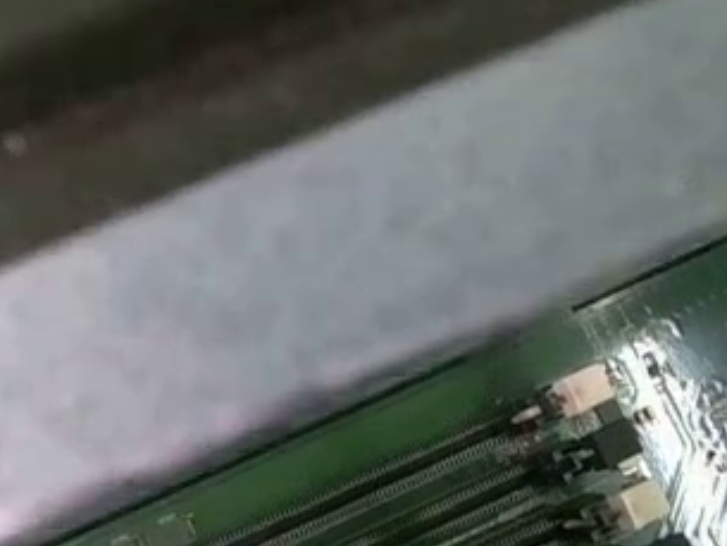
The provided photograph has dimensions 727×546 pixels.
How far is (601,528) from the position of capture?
159 millimetres

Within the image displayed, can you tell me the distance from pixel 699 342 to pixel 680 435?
0.060 ft

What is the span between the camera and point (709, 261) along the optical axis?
0.604 ft

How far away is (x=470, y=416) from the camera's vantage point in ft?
0.568

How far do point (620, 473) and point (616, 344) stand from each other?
29 millimetres

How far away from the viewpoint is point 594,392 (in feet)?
0.524

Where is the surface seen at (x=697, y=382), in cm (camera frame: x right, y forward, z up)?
(6.3, 17.9, -2.1)

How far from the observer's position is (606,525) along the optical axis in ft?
0.517

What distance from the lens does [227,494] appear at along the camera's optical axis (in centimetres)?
16.9

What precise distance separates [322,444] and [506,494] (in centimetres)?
3.4

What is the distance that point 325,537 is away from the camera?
0.548 feet

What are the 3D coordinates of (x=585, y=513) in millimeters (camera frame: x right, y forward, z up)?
(38, 161, -41)

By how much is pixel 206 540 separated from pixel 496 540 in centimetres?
5.2

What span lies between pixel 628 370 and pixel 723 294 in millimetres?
24

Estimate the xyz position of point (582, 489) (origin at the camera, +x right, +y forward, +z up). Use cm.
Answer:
(3.8, 16.5, -3.8)

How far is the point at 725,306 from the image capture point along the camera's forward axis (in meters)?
0.182

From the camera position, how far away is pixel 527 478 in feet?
0.557
